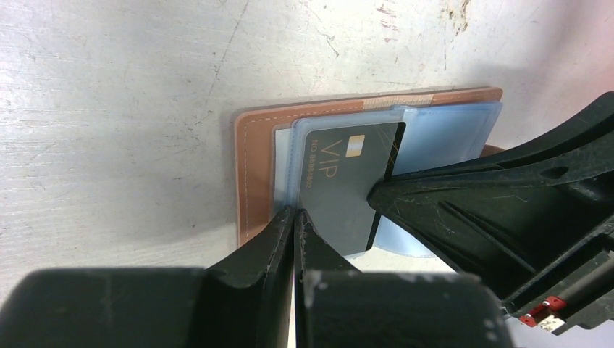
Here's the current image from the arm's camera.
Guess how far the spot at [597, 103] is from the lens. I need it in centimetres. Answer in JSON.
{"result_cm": 14.4}
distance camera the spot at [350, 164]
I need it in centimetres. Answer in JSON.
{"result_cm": 15.3}
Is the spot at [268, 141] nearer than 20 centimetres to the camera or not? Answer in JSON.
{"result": true}
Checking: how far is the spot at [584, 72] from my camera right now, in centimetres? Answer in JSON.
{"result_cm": 22.4}
